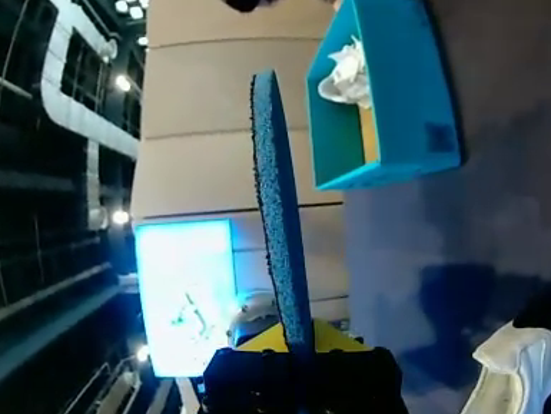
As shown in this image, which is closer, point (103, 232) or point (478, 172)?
point (478, 172)

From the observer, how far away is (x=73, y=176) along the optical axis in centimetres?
433.9

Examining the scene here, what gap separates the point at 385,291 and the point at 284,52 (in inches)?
85.00

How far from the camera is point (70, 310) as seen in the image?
386.3cm

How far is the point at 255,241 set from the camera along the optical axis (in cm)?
196.6

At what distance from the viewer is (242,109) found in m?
2.22

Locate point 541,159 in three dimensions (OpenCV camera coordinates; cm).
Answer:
(28.8, -5.3, 23.1)

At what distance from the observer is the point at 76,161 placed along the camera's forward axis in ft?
14.45

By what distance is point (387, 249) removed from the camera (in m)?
0.66

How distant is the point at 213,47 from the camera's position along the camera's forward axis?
2.19 m

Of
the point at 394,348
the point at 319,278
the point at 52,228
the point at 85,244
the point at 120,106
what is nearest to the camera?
the point at 394,348

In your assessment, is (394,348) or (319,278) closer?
(394,348)

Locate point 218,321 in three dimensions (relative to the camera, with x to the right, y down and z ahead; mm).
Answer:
(-376, 727, 1809)

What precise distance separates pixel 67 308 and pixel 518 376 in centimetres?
531.2

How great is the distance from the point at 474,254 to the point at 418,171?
0.16m

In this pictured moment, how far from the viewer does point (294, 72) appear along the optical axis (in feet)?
7.39

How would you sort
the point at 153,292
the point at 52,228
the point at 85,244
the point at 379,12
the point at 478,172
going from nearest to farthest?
the point at 478,172, the point at 379,12, the point at 153,292, the point at 52,228, the point at 85,244

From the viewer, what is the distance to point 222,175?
6.791ft

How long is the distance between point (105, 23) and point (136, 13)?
2.239 ft

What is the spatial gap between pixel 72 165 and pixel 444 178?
546.3 centimetres

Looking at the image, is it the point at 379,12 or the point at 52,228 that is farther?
the point at 52,228

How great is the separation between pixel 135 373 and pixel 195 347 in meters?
4.67

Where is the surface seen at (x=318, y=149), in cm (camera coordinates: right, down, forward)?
(10.4, -14.1, 72.8)
